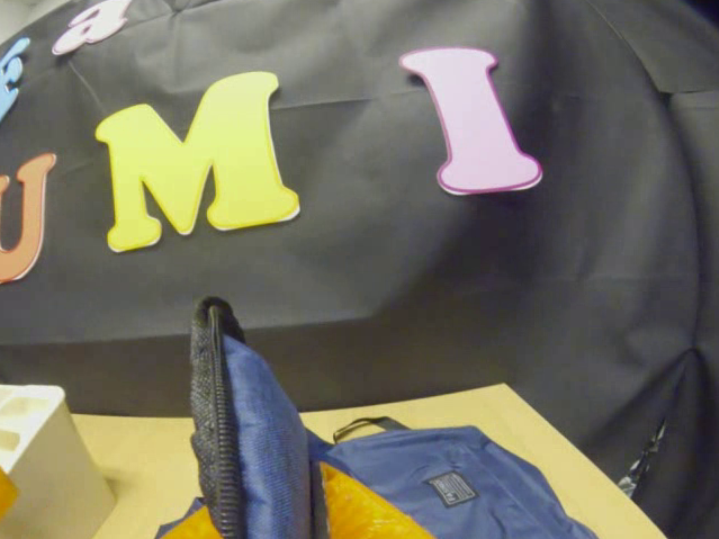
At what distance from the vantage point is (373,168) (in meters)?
0.581

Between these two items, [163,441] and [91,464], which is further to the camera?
[163,441]

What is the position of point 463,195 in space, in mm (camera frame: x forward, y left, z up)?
(581, -170, 141)

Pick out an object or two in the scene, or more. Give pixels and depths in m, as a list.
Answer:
- blue schoolbag (481, 509): 0.258 m
- wooden bench (143, 469): 0.383 m

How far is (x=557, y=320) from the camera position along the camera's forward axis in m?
0.599

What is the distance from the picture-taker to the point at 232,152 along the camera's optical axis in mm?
574

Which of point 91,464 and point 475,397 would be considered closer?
point 91,464

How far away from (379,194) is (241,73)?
1.204 ft

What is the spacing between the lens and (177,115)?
1.866 ft

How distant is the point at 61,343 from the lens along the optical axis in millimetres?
547

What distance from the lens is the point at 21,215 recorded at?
0.546 meters

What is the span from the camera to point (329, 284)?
58.1 centimetres

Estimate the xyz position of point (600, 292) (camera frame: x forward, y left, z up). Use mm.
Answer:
(589, -455, -21)

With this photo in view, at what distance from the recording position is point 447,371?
1.997ft

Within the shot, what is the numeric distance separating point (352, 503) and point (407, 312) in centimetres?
50.3

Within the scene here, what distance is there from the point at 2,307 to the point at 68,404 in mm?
301

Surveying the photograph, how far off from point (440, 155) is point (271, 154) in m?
0.272

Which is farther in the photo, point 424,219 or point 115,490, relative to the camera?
point 424,219
